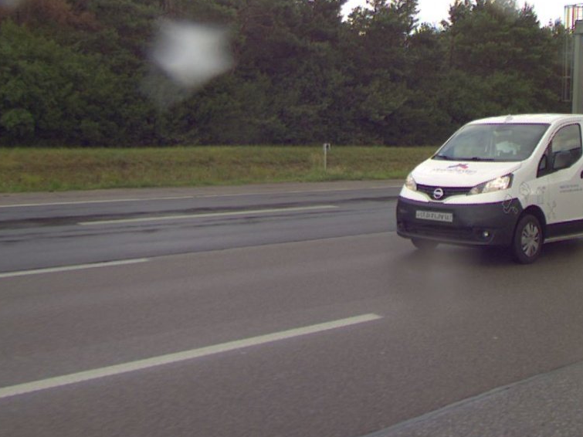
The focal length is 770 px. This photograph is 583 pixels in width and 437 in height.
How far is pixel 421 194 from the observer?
9.94 metres

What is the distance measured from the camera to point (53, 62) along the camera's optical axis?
1141 inches

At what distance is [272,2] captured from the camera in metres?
37.4

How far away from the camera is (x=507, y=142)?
454 inches

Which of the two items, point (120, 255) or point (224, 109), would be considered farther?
point (224, 109)

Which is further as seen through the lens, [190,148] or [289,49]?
[289,49]

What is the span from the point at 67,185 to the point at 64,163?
4385 mm

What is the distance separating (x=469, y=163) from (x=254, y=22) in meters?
30.2

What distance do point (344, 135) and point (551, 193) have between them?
29241mm

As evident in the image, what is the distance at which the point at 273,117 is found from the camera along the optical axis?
116ft

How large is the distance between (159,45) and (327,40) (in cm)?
1643

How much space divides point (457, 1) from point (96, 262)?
1985 inches

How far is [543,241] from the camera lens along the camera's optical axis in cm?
940

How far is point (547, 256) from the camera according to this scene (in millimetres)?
9514

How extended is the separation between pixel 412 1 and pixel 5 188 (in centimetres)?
3089

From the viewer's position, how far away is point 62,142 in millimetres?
29153

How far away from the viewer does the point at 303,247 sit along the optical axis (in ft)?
34.2

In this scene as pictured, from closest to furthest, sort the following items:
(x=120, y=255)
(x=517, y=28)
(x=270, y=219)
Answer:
(x=120, y=255) → (x=270, y=219) → (x=517, y=28)

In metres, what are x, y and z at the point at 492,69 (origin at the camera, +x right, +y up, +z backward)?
(13.89, 9.95, -52.58)

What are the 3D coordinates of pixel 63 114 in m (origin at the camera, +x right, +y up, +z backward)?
(-8.76, 3.83, -29.02)

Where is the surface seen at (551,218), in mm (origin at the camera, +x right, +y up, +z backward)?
(3186, 8, -9505)

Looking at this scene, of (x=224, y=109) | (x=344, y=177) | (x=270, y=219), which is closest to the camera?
(x=270, y=219)

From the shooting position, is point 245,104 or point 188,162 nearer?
point 188,162
